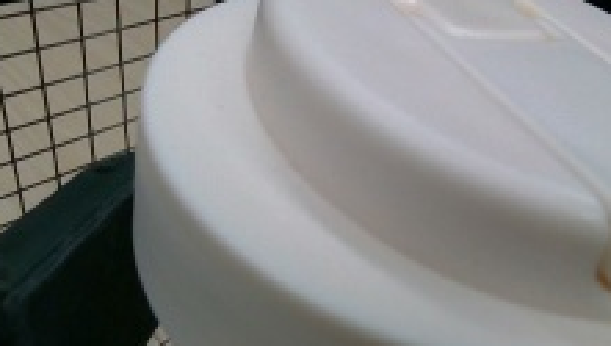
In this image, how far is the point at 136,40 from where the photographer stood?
444mm

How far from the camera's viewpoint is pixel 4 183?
0.32 metres

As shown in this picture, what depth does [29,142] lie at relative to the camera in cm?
34.9

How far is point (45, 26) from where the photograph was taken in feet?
1.45

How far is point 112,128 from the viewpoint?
1.209ft

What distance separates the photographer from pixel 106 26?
0.45 m
